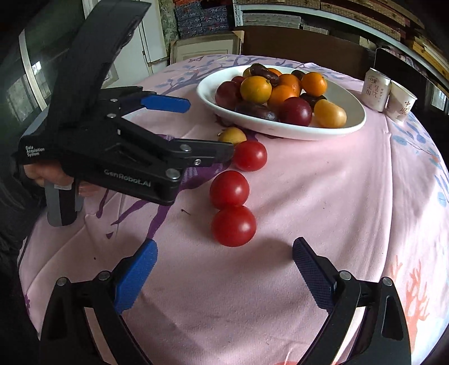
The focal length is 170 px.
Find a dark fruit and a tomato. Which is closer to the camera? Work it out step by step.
Dark fruit: pixel (295, 112), depth ≈ 15.3 cm
Tomato: pixel (234, 226), depth ≈ 10.5 cm
Compare the depths: 10.5 < 15.3
Answer: tomato
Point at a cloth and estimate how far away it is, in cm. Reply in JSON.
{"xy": [365, 196], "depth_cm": 12.9}
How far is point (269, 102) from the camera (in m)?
0.185
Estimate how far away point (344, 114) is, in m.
0.154
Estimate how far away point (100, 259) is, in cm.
11.6
